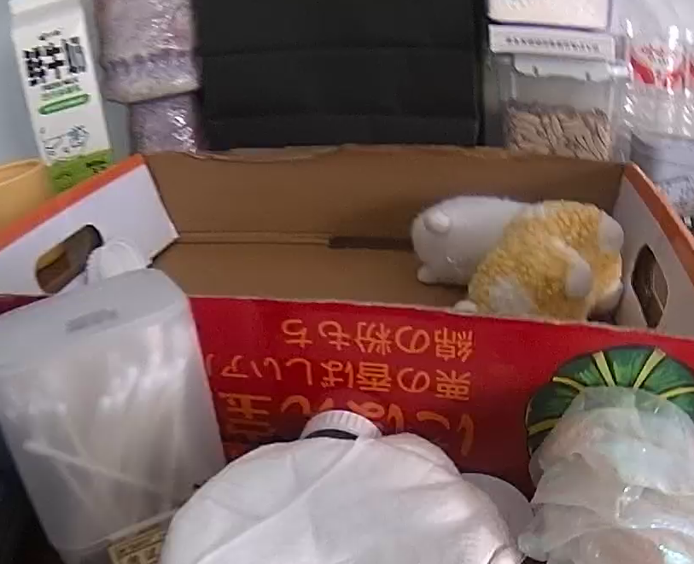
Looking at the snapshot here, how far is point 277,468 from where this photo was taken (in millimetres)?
172

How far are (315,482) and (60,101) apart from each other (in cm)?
53.5

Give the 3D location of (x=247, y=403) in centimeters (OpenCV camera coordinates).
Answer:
(-3.4, 4.1, 21.2)

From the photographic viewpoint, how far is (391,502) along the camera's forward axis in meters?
0.167

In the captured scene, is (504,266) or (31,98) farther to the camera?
(31,98)

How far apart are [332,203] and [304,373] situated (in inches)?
9.03

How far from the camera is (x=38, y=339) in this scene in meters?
0.163

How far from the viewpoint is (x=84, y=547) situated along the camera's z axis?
0.174 meters

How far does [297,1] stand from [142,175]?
9.13 inches

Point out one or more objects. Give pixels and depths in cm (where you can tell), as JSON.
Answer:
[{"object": "cardboard box", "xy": [469, 374], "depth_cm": 18.8}, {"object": "plush toy", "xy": [528, 254], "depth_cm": 26.9}, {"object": "clear swab container", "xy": [102, 416]}, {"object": "crumpled plastic bag", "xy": [631, 510], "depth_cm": 13.3}]

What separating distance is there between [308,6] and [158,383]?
1.501 feet

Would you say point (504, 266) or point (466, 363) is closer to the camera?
point (466, 363)

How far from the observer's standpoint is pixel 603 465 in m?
0.146

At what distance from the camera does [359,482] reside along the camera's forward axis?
0.170 metres

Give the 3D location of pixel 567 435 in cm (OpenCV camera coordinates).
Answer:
(6.1, 4.0, 16.4)

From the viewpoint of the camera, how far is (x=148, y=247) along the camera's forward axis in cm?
41.9

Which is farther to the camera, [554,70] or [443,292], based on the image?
[554,70]

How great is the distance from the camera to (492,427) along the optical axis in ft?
0.639
